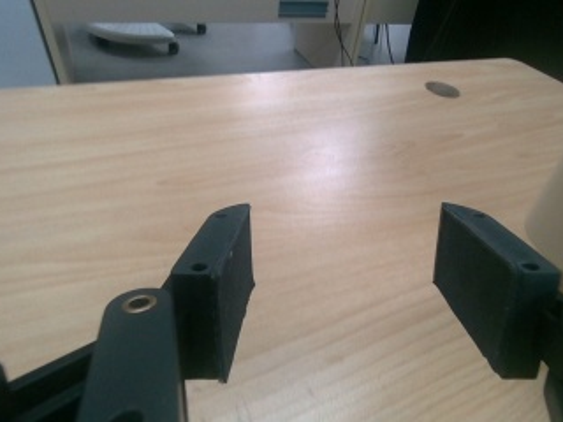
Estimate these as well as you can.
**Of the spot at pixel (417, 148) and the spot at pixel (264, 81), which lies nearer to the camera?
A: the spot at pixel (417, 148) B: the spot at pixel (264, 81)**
A: the spot at pixel (417, 148)

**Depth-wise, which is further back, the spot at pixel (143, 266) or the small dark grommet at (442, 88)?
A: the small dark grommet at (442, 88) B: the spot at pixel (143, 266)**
A: the small dark grommet at (442, 88)

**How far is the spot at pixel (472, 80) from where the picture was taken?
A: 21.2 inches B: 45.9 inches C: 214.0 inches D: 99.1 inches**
A: 21.2 inches

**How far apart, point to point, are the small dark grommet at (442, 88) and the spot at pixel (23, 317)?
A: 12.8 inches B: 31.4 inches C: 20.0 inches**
C: 20.0 inches

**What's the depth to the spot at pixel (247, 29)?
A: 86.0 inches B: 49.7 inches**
A: 86.0 inches

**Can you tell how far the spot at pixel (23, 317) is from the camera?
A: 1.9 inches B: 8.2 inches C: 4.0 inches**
B: 8.2 inches

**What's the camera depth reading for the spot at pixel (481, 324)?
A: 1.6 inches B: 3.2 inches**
B: 3.2 inches

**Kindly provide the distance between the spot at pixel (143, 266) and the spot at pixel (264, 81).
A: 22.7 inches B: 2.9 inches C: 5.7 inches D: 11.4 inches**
D: 11.4 inches

